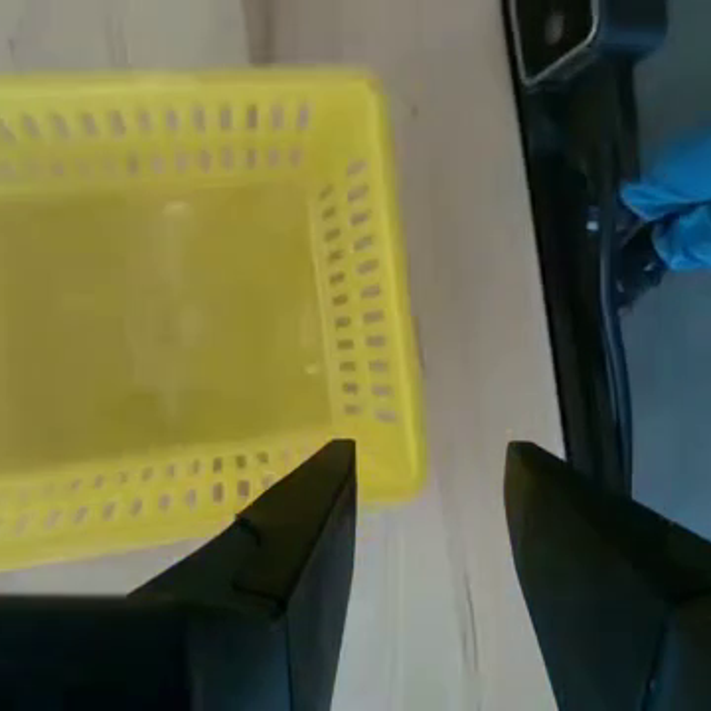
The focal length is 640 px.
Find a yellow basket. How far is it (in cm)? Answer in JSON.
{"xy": [78, 309], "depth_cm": 20.2}
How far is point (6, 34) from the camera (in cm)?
19.6
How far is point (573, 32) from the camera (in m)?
0.20
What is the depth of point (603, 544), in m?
0.07
